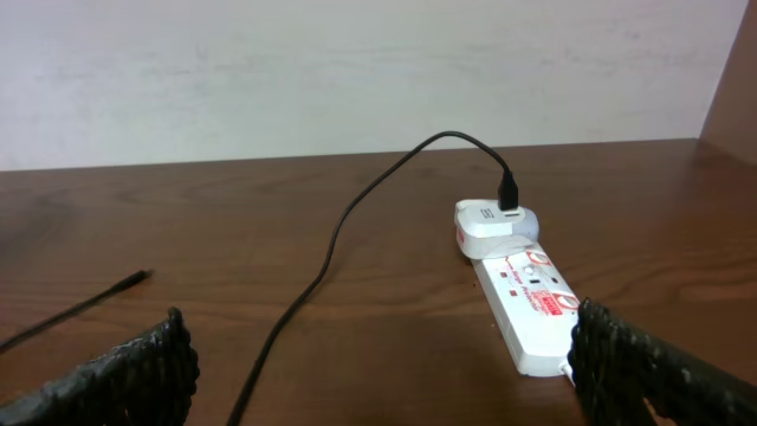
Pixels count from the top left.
Quick one: depth of the white adapter @ (532, 299)? Roughly is fine.
Approx. 296 millimeters
If I wanted my jaws lined up with the white adapter @ (532, 299), how far would I slide sideways? Roughly is fine.
Right 121 millimeters
